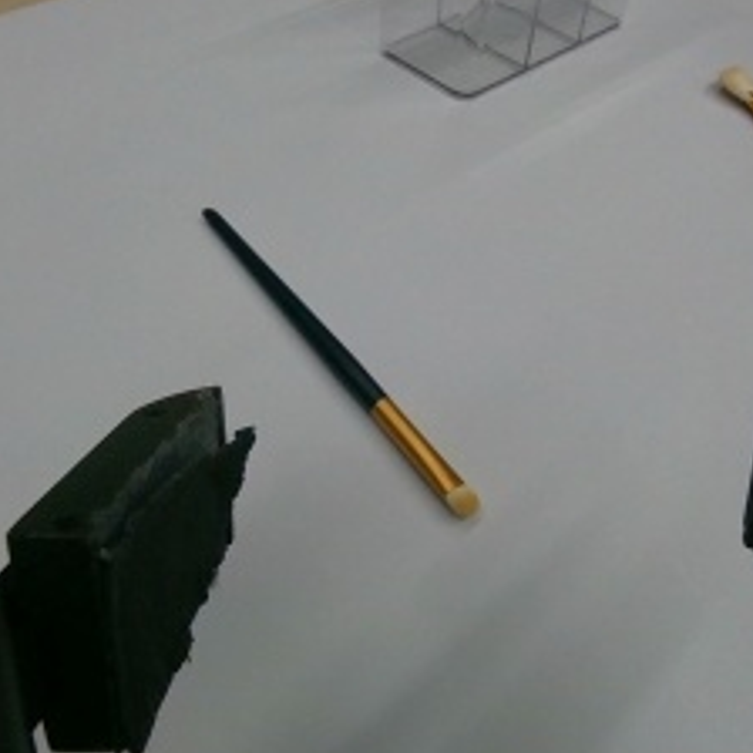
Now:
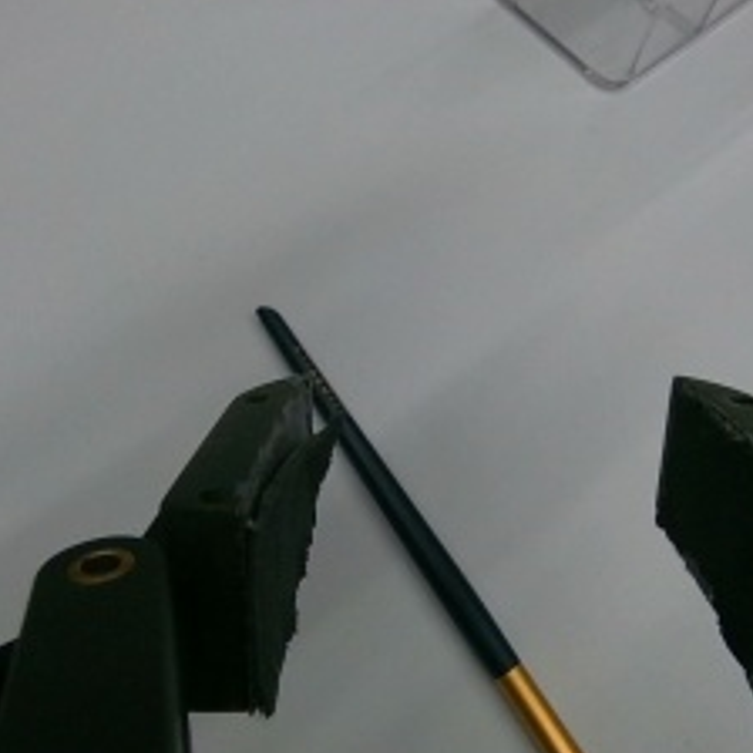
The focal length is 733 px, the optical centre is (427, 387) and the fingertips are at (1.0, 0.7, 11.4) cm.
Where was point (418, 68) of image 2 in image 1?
[326, 92]
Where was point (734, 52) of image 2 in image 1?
[553, 80]
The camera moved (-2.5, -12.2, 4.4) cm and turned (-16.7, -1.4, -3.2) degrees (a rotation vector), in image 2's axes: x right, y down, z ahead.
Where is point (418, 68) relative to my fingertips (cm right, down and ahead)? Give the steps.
Same point in image 1: (326, 92)
Lens distortion: small
Corrected for the turn = (326, 92) rotated by (16.7, 1.4, 3.2) degrees = (353, -203)
Disparity in y = -203 - 68 = -271 px
Pixels from centre = -203 - 387 = -590 px
Depth = (focal length × move down - pixels from centre × move ahead) / disparity = (733 × (-12.2) - (-590) × 4.4) / (-271) = (-8942.6 - (-2596)) / (-271) = -6346.6 / (-271) = 23.4 cm
Right of the camera = (x - centre x) × depth / focal length = (418 - 427) × 23.4 / 733 = -0.3 cm
Down from the camera = (y - centre y) × depth / focal length = (68 - 387) × 23.4 / 733 = -10.2 cm
From the fingertips = (right, down, depth) - fingertips = (-0.3, -10.2, 23.4) - (1.0, 0.7, 11.4) = (-1.3, -10.9, 12.0) cm
Between the fingers? no
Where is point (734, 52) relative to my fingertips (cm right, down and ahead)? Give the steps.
Same point in image 1: (553, 80)
Lens distortion: small
Corrected for the turn = (553, 80) rotated by (16.7, 1.4, 3.2) degrees = (625, -208)
Disparity in y = -208 - 52 = -260 px
Pixels from centre = -208 - 387 = -595 px
Depth = (focal length × move down - pixels from centre × move ahead) / disparity = (733 × (-12.2) - (-595) × 4.4) / (-260) = (-8942.6 - (-2618)) / (-260) = -6324.6 / (-260) = 24.3 cm
Right of the camera ≈ 10.3 cm
Down from the camera ≈ -11.2 cm
From the fingertips = (right, down, depth) - fingertips = (10.3, -11.2, 24.3) - (1.0, 0.7, 11.4) = (9.3, -11.9, 12.9) cm
Between the fingers? no
